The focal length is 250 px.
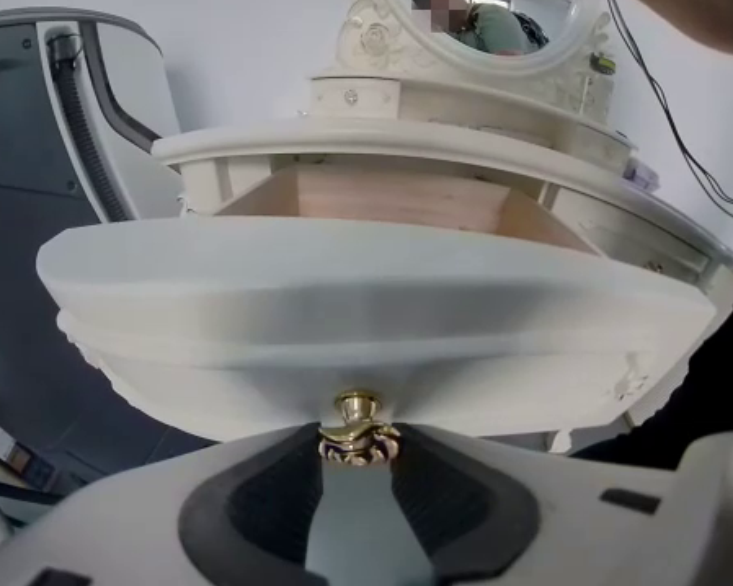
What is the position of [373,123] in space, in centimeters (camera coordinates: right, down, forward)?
(0.7, -16.0, 20.9)

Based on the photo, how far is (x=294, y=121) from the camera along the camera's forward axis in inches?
8.28

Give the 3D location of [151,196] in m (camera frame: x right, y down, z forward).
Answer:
(-0.406, -0.190, 0.361)

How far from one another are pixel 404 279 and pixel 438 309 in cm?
1.5

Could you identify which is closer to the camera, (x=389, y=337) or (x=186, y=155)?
(x=389, y=337)

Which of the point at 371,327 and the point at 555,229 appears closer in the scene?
the point at 371,327

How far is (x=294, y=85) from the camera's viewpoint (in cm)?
49.2

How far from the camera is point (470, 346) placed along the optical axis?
0.265ft

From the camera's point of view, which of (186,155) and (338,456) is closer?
(338,456)

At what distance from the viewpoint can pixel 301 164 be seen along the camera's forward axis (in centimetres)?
30.9

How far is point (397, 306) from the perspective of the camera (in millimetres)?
72

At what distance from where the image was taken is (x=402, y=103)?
44.2 centimetres

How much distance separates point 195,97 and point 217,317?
2.730 feet

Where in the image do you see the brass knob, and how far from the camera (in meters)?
(358, 435), 0.082 meters

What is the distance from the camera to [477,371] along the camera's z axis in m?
0.09

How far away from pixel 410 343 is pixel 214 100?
0.82 meters

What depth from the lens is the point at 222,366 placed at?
82 mm

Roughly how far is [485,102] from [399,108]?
194mm
